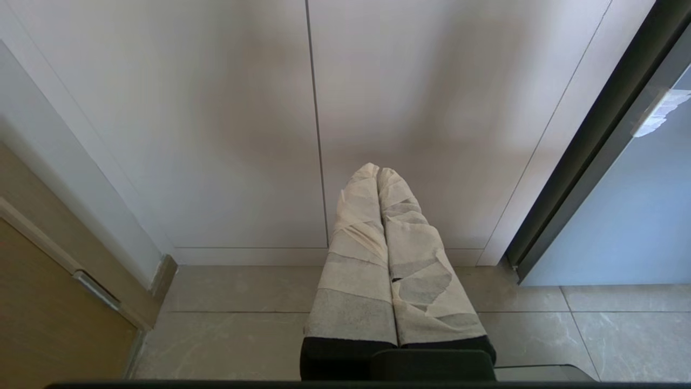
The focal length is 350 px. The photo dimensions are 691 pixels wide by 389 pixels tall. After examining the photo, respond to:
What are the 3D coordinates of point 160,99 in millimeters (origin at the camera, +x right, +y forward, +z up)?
(-344, 657, 179)

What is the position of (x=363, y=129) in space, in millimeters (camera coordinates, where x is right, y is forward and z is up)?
(34, 720, 134)

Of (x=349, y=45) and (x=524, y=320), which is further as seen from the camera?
(x=524, y=320)

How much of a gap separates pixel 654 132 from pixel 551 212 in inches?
11.89

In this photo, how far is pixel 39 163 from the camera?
62.3 centimetres

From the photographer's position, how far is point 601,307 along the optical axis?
3.394ft

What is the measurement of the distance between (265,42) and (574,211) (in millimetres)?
736

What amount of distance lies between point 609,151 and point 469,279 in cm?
55.1

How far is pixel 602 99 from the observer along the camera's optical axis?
695 mm

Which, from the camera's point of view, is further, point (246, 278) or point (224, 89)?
point (246, 278)

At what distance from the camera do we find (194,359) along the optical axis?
3.098 feet

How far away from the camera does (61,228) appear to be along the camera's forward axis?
67.0 cm

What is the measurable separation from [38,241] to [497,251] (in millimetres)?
1103

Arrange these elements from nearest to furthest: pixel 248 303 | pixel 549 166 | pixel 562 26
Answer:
pixel 562 26, pixel 549 166, pixel 248 303

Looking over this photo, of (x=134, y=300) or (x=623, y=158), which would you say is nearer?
(x=623, y=158)

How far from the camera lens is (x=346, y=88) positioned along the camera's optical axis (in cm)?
64.6

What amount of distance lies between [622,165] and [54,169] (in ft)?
3.506

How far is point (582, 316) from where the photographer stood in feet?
3.346

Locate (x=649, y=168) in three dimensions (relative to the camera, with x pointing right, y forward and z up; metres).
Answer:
(0.587, 0.689, 0.054)

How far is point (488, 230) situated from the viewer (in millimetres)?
995

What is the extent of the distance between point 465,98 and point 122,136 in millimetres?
679

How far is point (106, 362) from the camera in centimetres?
81.4

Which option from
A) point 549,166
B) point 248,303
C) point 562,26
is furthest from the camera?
point 248,303
